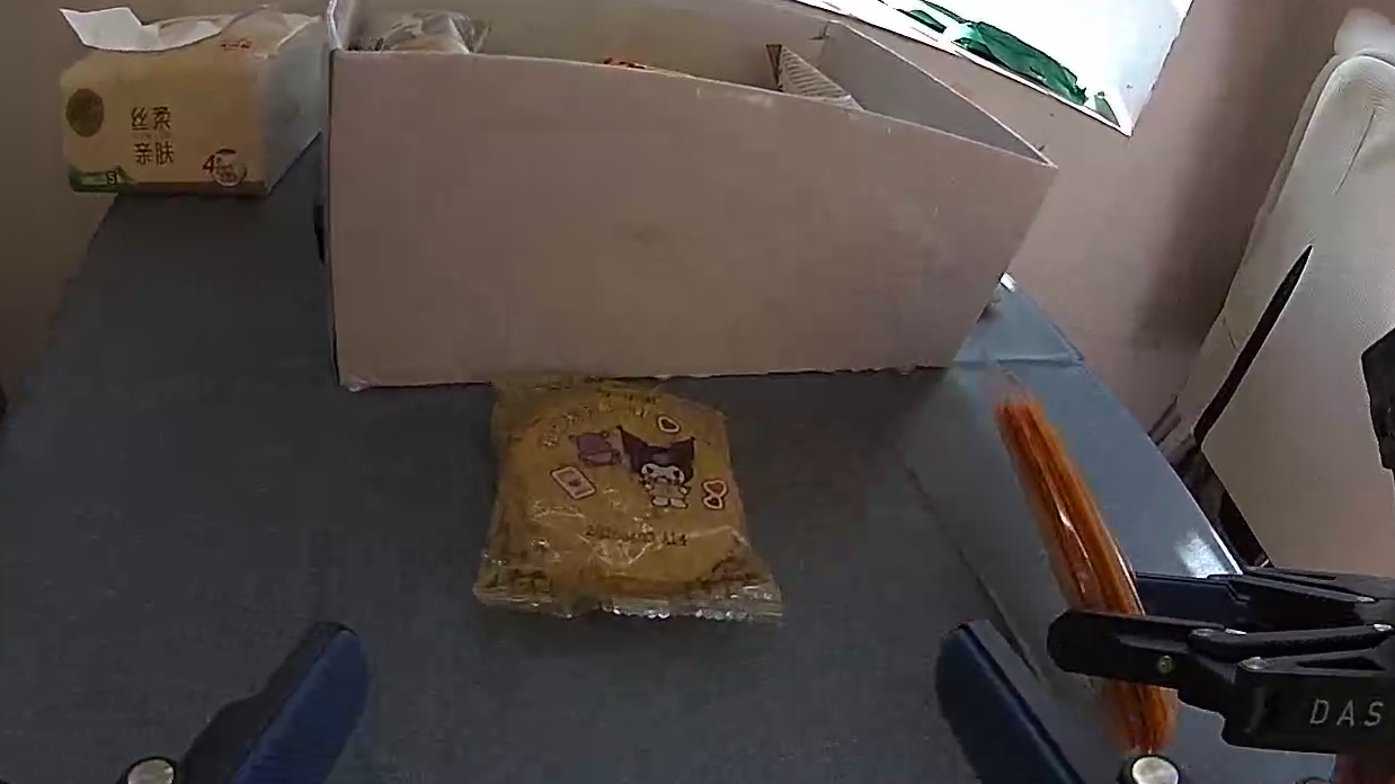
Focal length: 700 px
Estimate the offset from the camera to the tissue pack in meters, expressed along x forward, y left, z up. (0.253, 0.241, 0.150)
